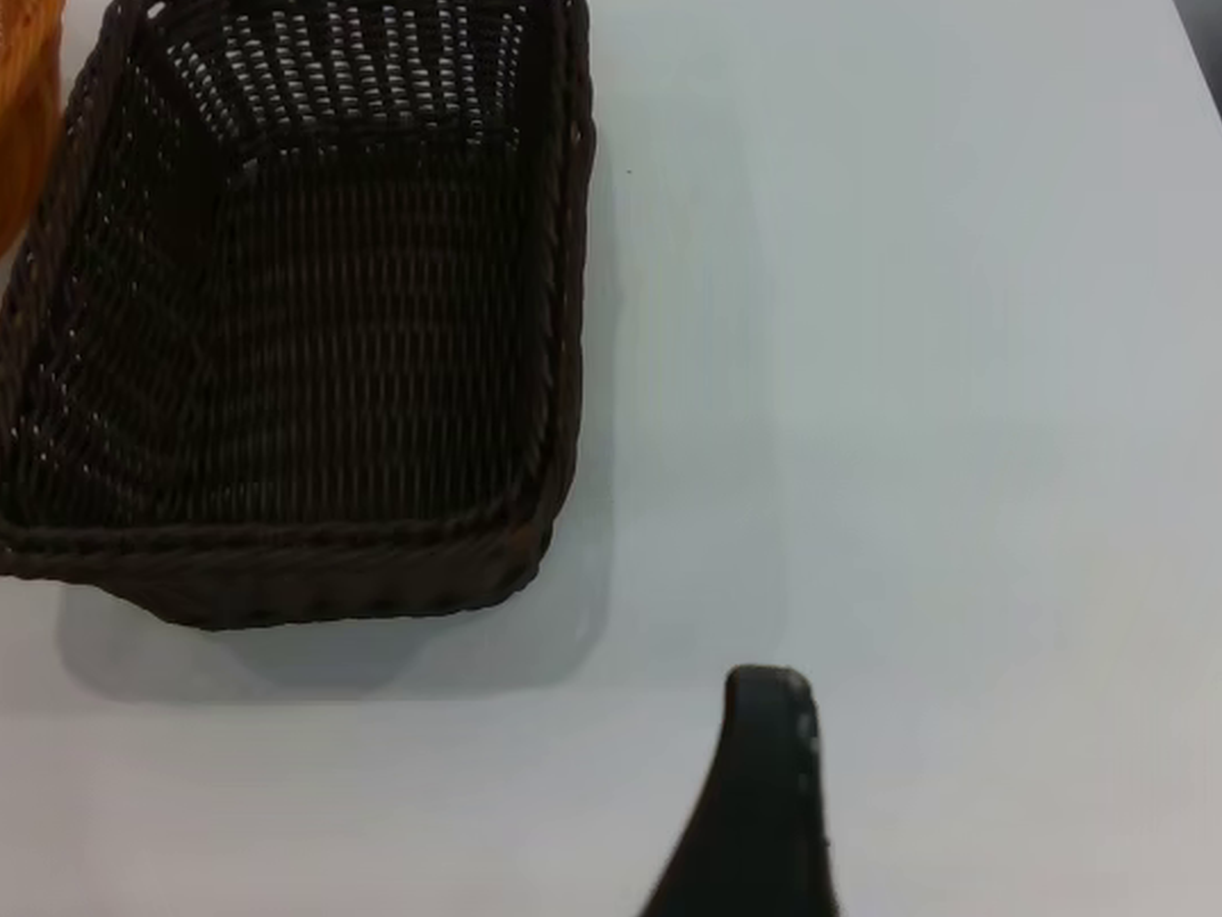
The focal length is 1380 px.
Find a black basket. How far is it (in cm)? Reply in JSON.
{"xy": [296, 283], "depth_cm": 58.2}
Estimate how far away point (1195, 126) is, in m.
0.624
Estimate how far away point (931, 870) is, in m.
0.446
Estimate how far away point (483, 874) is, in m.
0.448
